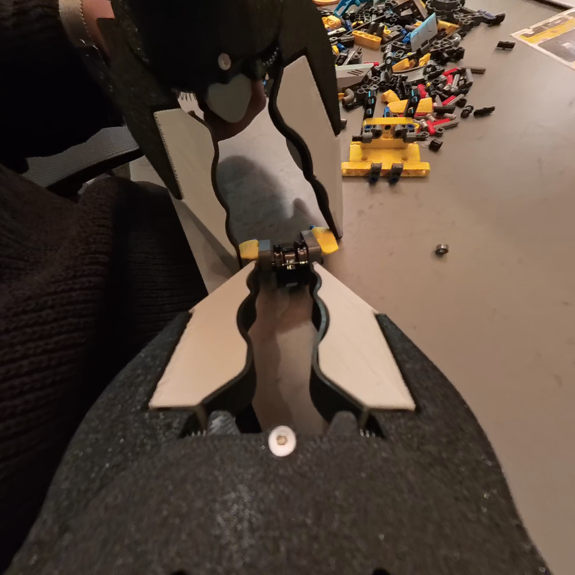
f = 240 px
So how far away from us is the surface at [255, 343] in this picture?
=> Roughly 156 mm.
I'm trying to tell which is farther from the camera, the surface at [324, 39] or the surface at [139, 374].
=> The surface at [324, 39].
Checking: how far is the surface at [380, 129] from my camera right now?
=> Roughly 193 mm.
